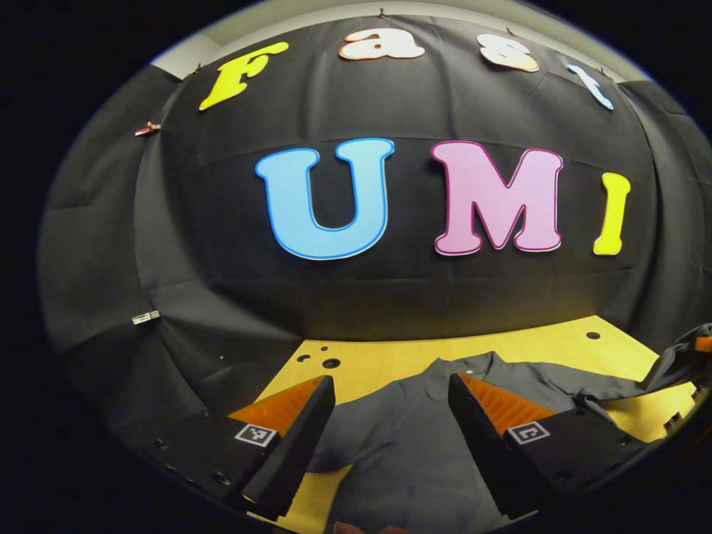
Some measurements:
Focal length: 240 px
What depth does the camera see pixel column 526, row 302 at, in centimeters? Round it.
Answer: approximately 55 centimeters
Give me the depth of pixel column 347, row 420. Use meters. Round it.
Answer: approximately 0.40 meters
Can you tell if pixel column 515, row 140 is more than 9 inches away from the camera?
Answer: yes
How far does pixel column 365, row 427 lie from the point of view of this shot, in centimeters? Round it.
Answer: approximately 37 centimeters
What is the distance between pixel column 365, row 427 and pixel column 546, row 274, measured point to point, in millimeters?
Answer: approximately 628 millimeters
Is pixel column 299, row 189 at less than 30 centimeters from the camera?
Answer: no
